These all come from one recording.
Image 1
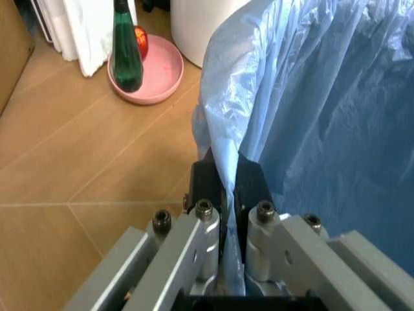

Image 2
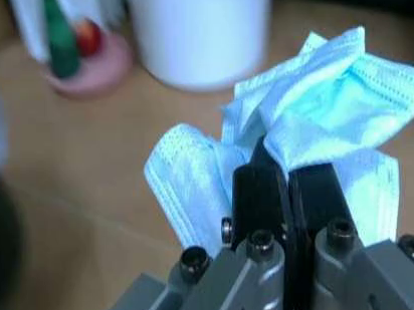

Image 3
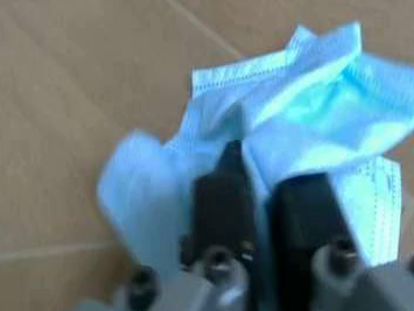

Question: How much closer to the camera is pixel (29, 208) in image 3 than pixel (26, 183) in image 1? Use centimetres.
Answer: 28.0 cm

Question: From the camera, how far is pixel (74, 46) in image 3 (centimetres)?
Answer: 19.1 cm

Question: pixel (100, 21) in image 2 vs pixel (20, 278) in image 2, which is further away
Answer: Pixel (100, 21) in image 2

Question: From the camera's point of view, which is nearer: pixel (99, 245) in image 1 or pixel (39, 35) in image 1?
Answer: Pixel (99, 245) in image 1

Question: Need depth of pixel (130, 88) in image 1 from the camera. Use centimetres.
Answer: 57.0 cm

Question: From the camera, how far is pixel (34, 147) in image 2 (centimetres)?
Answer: 75.7 cm

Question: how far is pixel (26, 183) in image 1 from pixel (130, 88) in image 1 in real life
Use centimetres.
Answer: 28.4 cm

